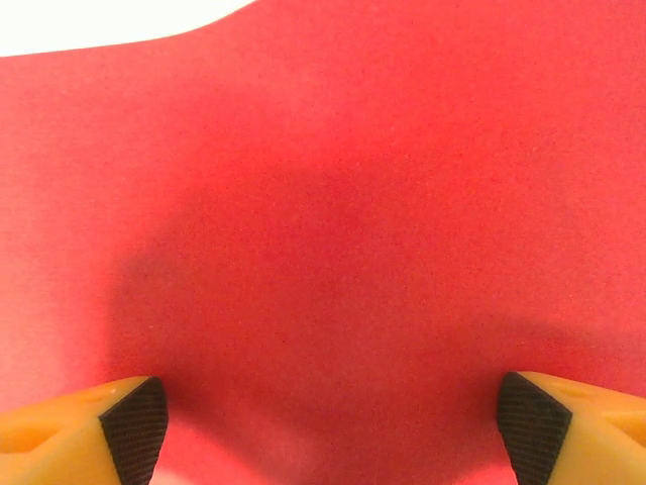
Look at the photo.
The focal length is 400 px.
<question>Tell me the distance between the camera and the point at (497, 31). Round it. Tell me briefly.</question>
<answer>Looks like 3 inches.</answer>
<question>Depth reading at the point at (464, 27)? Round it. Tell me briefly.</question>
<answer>3 inches.</answer>
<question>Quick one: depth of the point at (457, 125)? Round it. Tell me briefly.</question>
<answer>Approximately 3 inches.</answer>
